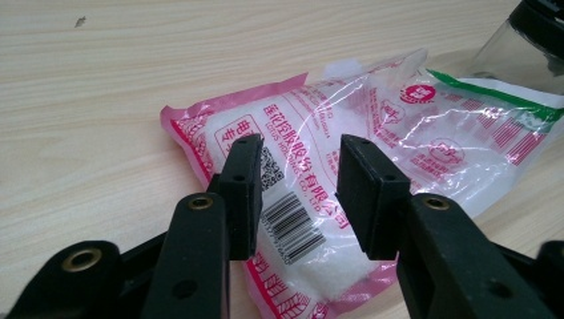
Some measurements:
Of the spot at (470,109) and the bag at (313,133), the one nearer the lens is the bag at (313,133).
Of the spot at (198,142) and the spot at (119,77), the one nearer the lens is the spot at (198,142).
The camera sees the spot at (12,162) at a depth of 16.3 cm.
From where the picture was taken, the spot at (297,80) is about 19.8 cm away.
